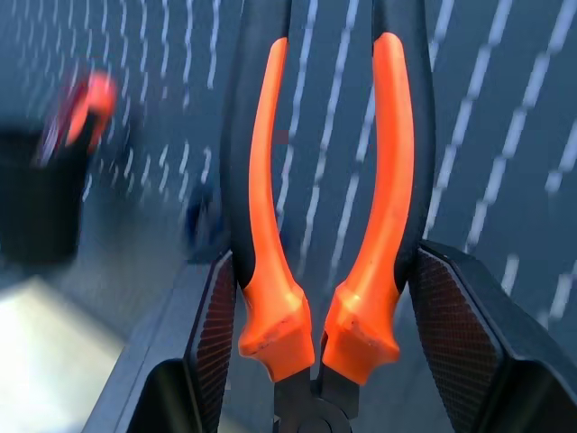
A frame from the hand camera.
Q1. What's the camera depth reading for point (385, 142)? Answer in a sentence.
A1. Point (385, 142) has a depth from the camera of 8.5 cm.

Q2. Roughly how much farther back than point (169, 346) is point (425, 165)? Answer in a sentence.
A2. Along the depth axis, point (425, 165) lies beyond point (169, 346) by 2.3 cm.

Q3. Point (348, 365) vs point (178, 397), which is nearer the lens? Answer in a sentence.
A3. Between point (348, 365) and point (178, 397), the one more in the foreground is point (178, 397).

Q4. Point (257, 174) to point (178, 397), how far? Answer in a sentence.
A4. Point (257, 174) and point (178, 397) sit about 5.0 cm from each other.

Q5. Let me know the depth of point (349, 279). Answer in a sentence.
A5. The estimated depth of point (349, 279) from the camera is 9.0 cm.

